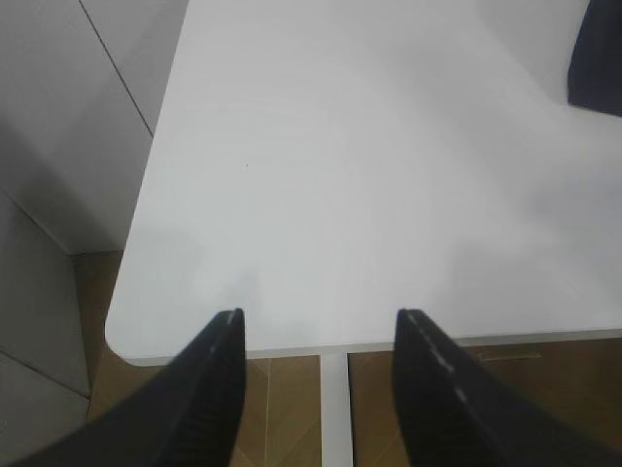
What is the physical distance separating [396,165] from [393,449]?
72.7 centimetres

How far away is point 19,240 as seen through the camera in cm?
98.7

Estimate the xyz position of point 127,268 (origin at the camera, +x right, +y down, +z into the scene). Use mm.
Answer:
(-121, 33, 317)

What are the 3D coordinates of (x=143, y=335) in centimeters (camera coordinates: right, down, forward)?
(-10.0, 7.0, 28.8)

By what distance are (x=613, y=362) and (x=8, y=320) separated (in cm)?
119.5

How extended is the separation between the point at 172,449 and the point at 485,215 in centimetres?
30.2

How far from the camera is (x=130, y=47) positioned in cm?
70.1

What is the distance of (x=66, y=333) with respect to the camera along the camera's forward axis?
1.080 meters

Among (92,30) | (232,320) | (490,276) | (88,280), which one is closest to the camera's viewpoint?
(232,320)

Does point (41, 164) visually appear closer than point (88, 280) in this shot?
Yes

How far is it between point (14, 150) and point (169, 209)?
665 millimetres

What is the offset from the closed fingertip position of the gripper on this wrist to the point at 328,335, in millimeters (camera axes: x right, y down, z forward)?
(8, 34, 162)

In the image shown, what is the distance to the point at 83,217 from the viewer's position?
3.467ft

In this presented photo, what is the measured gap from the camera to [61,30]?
0.667 meters

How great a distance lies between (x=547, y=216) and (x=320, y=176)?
6.30 inches

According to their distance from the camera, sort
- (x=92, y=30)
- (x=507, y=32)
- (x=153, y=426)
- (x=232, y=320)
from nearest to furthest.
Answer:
(x=153, y=426) → (x=232, y=320) → (x=507, y=32) → (x=92, y=30)

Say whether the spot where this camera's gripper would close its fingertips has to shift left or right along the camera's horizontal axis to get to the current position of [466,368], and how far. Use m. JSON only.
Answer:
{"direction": "right", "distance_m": 0.026}

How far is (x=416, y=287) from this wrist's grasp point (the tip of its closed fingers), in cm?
19.0

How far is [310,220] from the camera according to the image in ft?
1.088

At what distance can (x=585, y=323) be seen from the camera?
281 millimetres

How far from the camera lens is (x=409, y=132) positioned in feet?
1.253

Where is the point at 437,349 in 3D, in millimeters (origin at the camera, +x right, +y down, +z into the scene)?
(25, 26, 94)

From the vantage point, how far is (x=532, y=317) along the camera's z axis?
0.285 metres

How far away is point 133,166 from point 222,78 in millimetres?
570

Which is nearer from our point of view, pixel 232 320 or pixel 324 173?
pixel 232 320

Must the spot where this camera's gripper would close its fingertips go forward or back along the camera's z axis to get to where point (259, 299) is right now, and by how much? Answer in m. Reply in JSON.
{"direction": "forward", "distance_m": 0.178}

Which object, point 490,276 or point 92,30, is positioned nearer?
point 490,276
